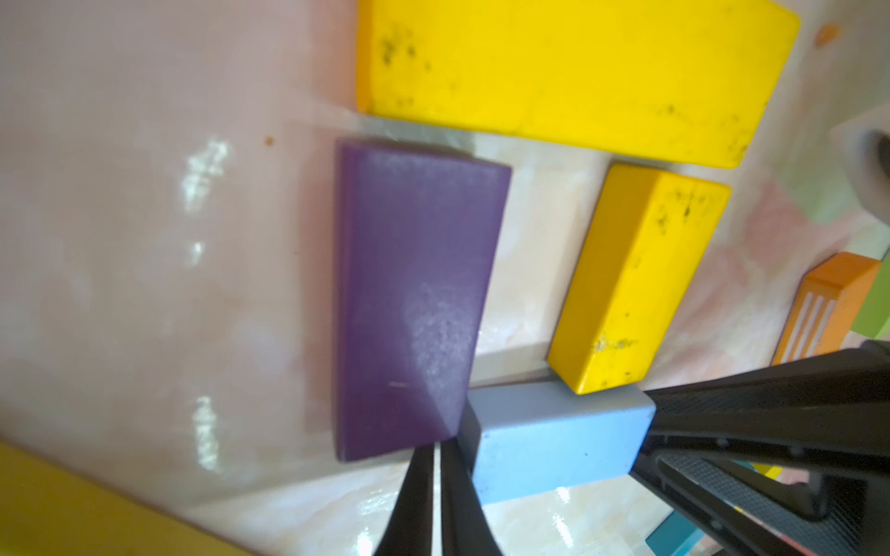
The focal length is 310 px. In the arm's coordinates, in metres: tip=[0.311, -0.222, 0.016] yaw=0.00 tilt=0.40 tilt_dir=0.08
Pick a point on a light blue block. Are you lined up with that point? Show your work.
Light blue block: pixel (542, 439)
Going straight down, the gripper lands at: (437, 442)
Gap right in the image ≈ 0.024 m
Gap up in the image ≈ 0.010 m
Image right, in the arm's axes = (cos(yaw), sin(yaw)) = (cos(0.00), sin(0.00)) = (1.000, 0.000)
Image up, in the arm's axes = (-sin(yaw), cos(yaw)) = (0.000, 1.000)
Move = gap right × image right + gap up × image up = 0.024 × (1.000, 0.000) + 0.010 × (0.000, 1.000) = (0.024, 0.010) m
Goal = tip + move = (0.311, -0.222) + (0.024, 0.010) = (0.335, -0.212) m
Distance to move = √(0.024² + 0.010²) = 0.026 m
Lined up (within 0.02 m)? 0.026 ≥ 0.02, so no
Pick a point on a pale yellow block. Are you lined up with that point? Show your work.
Pale yellow block: pixel (79, 522)
Going straight down, the gripper lands at: (437, 442)
Gap right in the image ≈ -0.074 m
Gap up in the image ≈ 0.023 m, ignoring height (the point only appears below the landing spot because of the viewpoint)
Image right, in the arm's axes = (cos(yaw), sin(yaw)) = (cos(0.00), sin(0.00)) = (1.000, 0.000)
Image up, in the arm's axes = (-sin(yaw), cos(yaw)) = (0.000, 1.000)
Move = gap right × image right + gap up × image up = -0.074 × (1.000, 0.000) + 0.023 × (0.000, 1.000) = (-0.074, 0.023) m
Goal = tip + move = (0.311, -0.222) + (-0.074, 0.023) = (0.237, -0.199) m
Distance to move = √((-0.074)² + 0.023²) = 0.077 m
Lined up (within 0.02 m)? 0.077 ≥ 0.02, so no
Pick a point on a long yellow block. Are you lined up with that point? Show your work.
Long yellow block: pixel (656, 217)
Going straight down, the gripper lands at: (437, 442)
Gap right in the image ≈ 0.049 m
Gap up in the image ≈ 0.066 m
Image right, in the arm's axes = (cos(yaw), sin(yaw)) = (cos(0.00), sin(0.00)) = (1.000, 0.000)
Image up, in the arm's axes = (-sin(yaw), cos(yaw)) = (0.000, 1.000)
Move = gap right × image right + gap up × image up = 0.049 × (1.000, 0.000) + 0.066 × (0.000, 1.000) = (0.049, 0.066) m
Goal = tip + move = (0.311, -0.222) + (0.049, 0.066) = (0.360, -0.156) m
Distance to move = √(0.049² + 0.066²) = 0.082 m
Lined up (within 0.02 m)? 0.082 ≥ 0.02, so no
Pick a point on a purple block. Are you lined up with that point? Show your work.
Purple block: pixel (422, 199)
Going straight down, the gripper lands at: (437, 442)
Gap right in the image ≈ -0.008 m
Gap up in the image ≈ 0.075 m
Image right, in the arm's axes = (cos(yaw), sin(yaw)) = (cos(0.00), sin(0.00)) = (1.000, 0.000)
Image up, in the arm's axes = (-sin(yaw), cos(yaw)) = (0.000, 1.000)
Move = gap right × image right + gap up × image up = -0.008 × (1.000, 0.000) + 0.075 × (0.000, 1.000) = (-0.008, 0.075) m
Goal = tip + move = (0.311, -0.222) + (-0.008, 0.075) = (0.303, -0.147) m
Distance to move = √((-0.008)² + 0.075²) = 0.075 m
Lined up (within 0.02 m)? 0.075 ≥ 0.02, so no
